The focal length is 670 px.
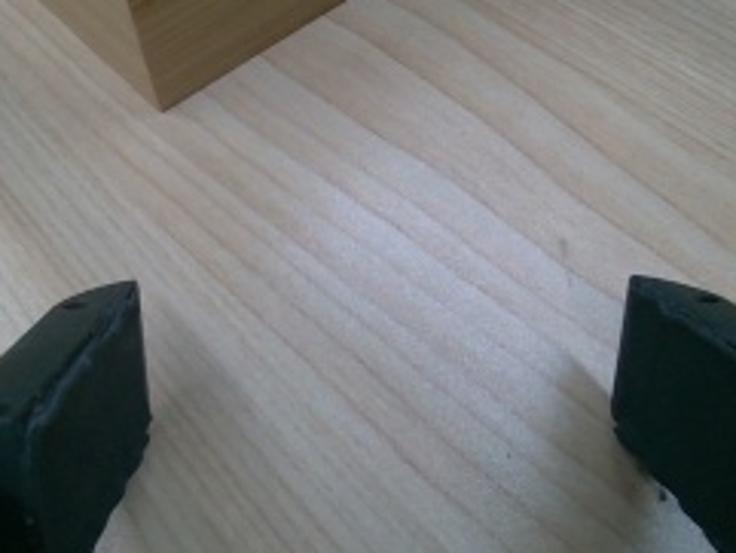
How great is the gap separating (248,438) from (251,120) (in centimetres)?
6.4

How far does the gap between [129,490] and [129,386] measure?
0.024 m

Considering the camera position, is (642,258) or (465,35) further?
(465,35)

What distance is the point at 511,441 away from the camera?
0.103 m

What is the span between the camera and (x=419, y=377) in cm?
10.7

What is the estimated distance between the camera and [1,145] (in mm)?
125

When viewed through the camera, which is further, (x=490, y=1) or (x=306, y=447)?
(x=490, y=1)

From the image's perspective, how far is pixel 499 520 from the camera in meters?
0.097

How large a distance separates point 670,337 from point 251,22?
9.8cm

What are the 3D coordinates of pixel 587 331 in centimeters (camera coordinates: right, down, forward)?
(3.6, 0.9, 11.3)

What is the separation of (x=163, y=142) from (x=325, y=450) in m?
0.068

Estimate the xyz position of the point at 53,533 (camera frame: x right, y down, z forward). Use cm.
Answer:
(-3.0, 2.4, 6.1)

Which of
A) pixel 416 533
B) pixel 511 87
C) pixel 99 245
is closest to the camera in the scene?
pixel 416 533

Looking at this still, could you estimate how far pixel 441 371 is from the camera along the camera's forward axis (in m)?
0.108

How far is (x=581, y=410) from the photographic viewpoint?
106mm

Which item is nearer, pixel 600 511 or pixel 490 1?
pixel 600 511

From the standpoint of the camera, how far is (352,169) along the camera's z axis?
0.415ft

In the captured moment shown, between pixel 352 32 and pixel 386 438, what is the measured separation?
0.090 meters

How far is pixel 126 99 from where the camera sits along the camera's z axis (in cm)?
13.3

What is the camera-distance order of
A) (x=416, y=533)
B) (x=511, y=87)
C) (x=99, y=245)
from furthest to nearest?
(x=511, y=87), (x=99, y=245), (x=416, y=533)

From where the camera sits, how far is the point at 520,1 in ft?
0.500

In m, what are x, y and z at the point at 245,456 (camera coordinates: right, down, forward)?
(-0.018, 0.027, 0.099)
